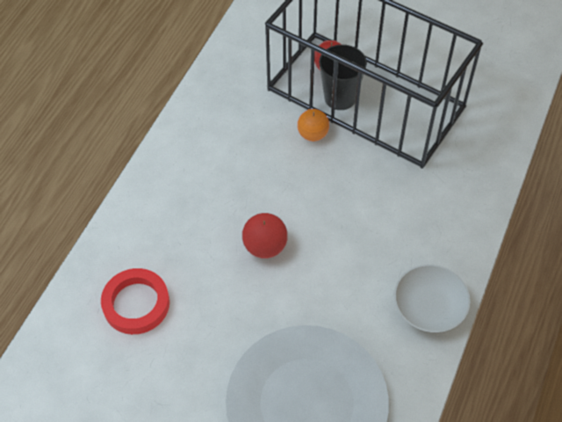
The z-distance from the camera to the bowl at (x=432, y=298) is 1.47 m.
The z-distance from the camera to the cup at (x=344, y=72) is 1.69 m.
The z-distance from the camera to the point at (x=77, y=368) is 1.41 m.
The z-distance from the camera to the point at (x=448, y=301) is 1.46 m.
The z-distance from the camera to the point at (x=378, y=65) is 1.74 m.
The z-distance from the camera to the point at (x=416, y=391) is 1.38 m.
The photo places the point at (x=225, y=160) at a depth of 1.63 m.
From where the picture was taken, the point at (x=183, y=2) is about 3.00 m away.
